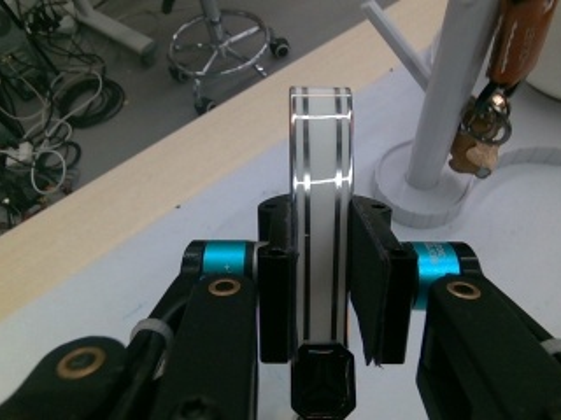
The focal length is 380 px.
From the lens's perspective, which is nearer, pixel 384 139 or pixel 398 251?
pixel 398 251

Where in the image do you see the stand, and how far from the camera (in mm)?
[454,97], 165 mm

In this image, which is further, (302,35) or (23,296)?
(302,35)

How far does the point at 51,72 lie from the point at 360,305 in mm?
1560

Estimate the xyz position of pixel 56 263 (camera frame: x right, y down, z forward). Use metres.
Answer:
(-0.158, 0.038, 0.270)

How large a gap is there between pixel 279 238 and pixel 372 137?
210mm

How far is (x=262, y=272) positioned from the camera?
0.08 meters

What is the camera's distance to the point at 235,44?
4.279 ft

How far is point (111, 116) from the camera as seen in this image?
1.25 m

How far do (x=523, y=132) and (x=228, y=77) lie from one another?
1.14 m

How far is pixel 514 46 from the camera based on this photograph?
5.37 inches

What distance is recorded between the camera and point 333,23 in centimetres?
137.9

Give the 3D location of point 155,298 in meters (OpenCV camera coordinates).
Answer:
(-0.076, 0.054, 0.230)

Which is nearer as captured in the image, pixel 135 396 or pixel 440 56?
pixel 135 396

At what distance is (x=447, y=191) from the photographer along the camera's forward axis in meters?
0.23

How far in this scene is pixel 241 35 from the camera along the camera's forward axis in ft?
3.95

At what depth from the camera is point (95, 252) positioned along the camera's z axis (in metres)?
0.27

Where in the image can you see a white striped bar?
(319, 217)

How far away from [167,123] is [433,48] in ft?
3.42
